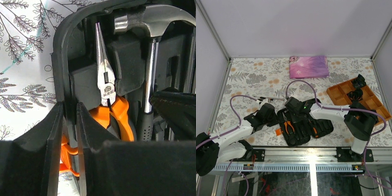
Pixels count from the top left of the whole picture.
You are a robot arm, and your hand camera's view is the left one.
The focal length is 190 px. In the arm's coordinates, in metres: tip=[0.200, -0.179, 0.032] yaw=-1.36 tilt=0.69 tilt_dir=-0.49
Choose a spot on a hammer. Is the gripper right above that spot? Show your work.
Hammer: pixel (155, 14)
Going straight down, the gripper lands at: (69, 106)
Error right in the picture ~ 0.071 m
Error up in the picture ~ 0.068 m
Picture right, in the arm's axes = (cos(yaw), sin(yaw)) = (cos(-1.36), sin(-1.36)) = (0.209, -0.978)
Picture up, in the arm's axes = (-sin(yaw), cos(yaw)) = (0.978, 0.209)
Move = error right * picture right + error up * picture up = 0.071 * (0.209, -0.978) + 0.068 * (0.978, 0.209) = (0.081, -0.055) m
Goal = tip + move = (0.200, -0.179) + (0.081, -0.055) = (0.281, -0.234) m
Distance to move = sqrt(0.081**2 + (-0.055)**2) = 0.098 m
Lined up (within 0.02 m)? 0.098 >= 0.02, so no
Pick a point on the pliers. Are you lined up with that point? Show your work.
Pliers: pixel (105, 80)
Going straight down, the gripper lands at: (69, 106)
Error right in the picture ~ 0.035 m
Error up in the picture ~ 0.016 m
Picture right, in the arm's axes = (cos(yaw), sin(yaw)) = (cos(-1.36), sin(-1.36)) = (0.209, -0.978)
Picture up, in the arm's axes = (-sin(yaw), cos(yaw)) = (0.978, 0.209)
Move = error right * picture right + error up * picture up = 0.035 * (0.209, -0.978) + 0.016 * (0.978, 0.209) = (0.023, -0.031) m
Goal = tip + move = (0.200, -0.179) + (0.023, -0.031) = (0.223, -0.210) m
Distance to move = sqrt(0.023**2 + (-0.031)**2) = 0.039 m
Lined up (within 0.02 m)? 0.039 >= 0.02, so no
